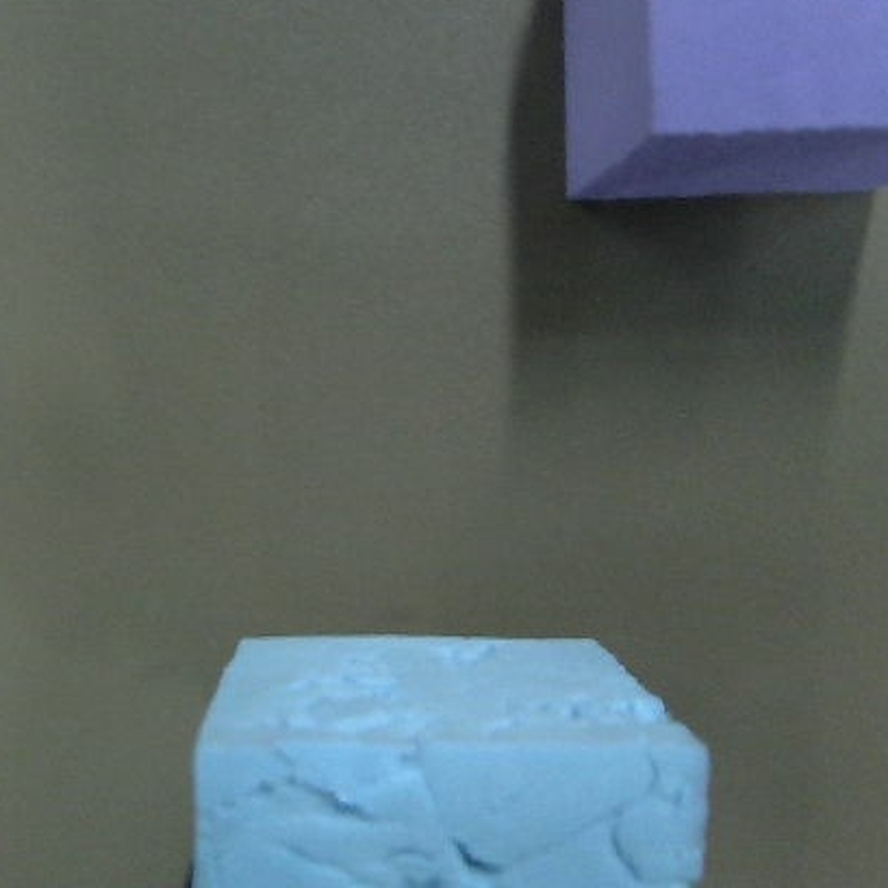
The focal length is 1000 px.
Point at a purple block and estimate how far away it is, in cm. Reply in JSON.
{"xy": [800, 9], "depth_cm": 13.9}
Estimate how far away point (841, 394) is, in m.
0.198
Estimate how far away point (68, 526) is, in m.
0.204
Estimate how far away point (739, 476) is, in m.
0.199
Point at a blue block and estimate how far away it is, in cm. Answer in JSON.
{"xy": [452, 767], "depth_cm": 11.1}
